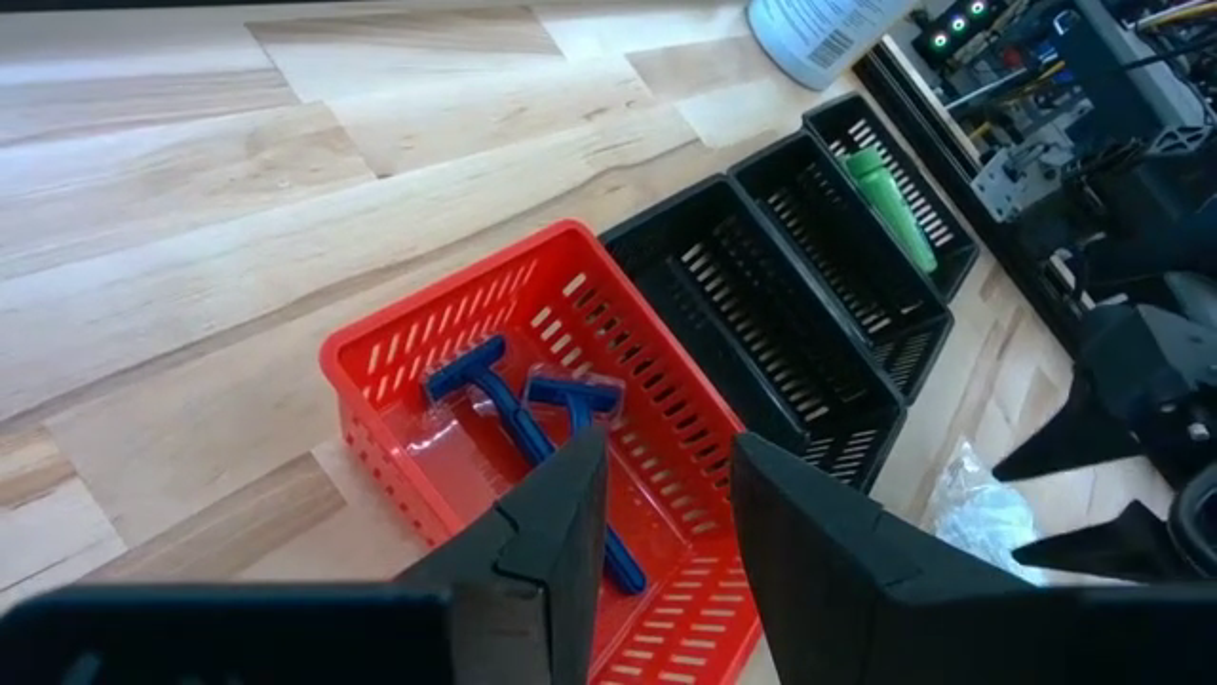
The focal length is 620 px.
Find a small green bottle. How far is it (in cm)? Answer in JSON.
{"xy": [864, 162], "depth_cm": 44.0}
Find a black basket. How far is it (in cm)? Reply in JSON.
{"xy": [733, 292], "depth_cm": 33.5}
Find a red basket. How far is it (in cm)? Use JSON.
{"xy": [546, 293], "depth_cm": 24.9}
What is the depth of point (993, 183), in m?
0.660
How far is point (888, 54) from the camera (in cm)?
67.8
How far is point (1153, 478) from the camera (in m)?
0.612
